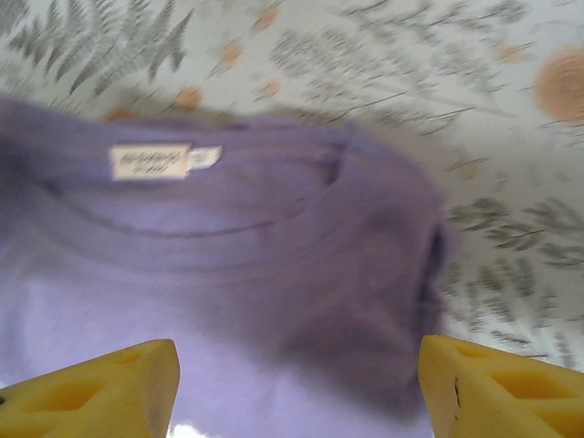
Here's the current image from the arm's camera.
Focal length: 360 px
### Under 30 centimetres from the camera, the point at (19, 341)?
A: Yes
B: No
A: Yes

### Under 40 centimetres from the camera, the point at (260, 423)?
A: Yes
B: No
A: Yes

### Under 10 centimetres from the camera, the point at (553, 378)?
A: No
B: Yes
B: Yes

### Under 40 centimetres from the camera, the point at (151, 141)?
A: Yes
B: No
A: Yes

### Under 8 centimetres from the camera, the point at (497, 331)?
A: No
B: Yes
A: No

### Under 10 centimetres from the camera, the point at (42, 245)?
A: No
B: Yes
A: No

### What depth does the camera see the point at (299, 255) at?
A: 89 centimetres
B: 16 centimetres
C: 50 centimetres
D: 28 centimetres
B: 16 centimetres

